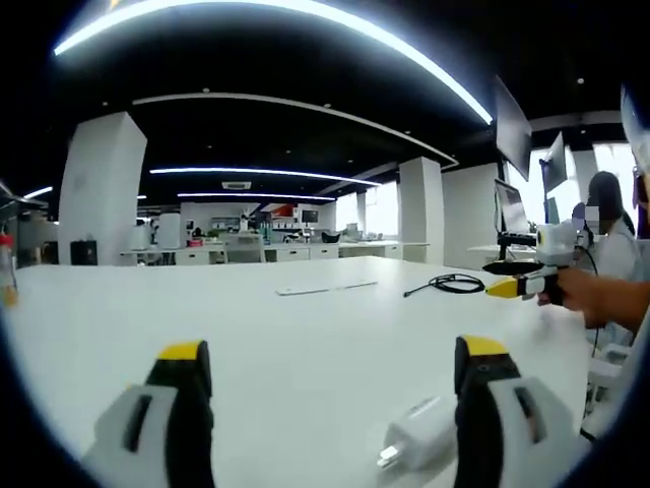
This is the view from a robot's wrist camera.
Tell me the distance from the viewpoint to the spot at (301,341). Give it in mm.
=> Relative to the camera, the spot at (301,341) sits at a depth of 278 millimetres.
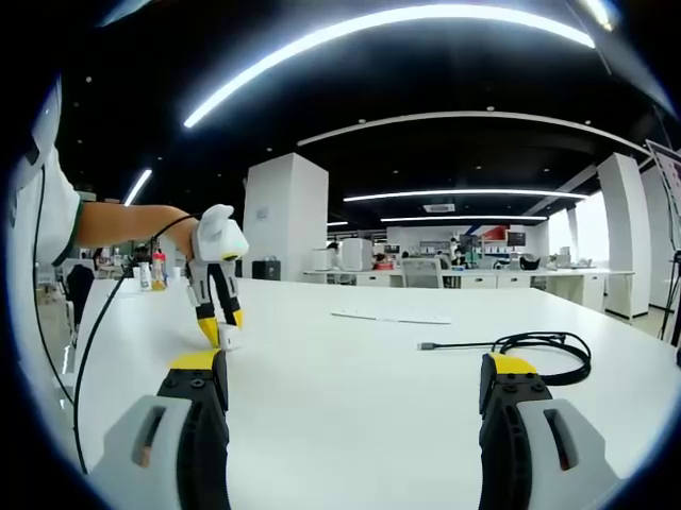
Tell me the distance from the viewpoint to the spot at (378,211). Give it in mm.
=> Relative to the camera, the spot at (378,211) sits at a depth of 5389 millimetres.
